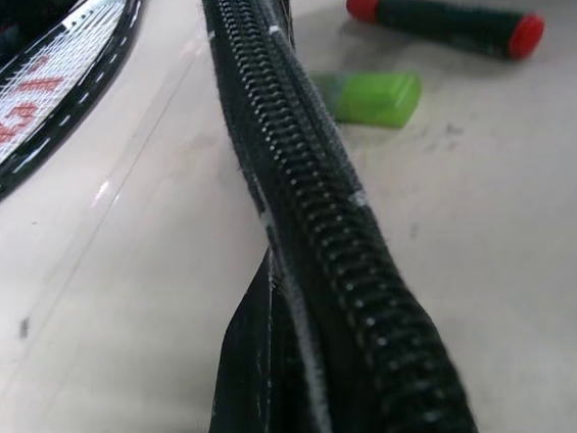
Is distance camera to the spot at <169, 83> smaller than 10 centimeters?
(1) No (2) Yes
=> 1
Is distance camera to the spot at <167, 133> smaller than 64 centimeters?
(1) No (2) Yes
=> 2
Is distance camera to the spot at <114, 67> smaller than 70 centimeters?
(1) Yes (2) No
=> 1
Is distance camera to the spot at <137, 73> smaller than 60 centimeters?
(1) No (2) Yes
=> 2
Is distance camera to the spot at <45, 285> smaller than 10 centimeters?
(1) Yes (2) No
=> 2
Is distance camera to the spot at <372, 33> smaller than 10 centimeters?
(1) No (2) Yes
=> 1
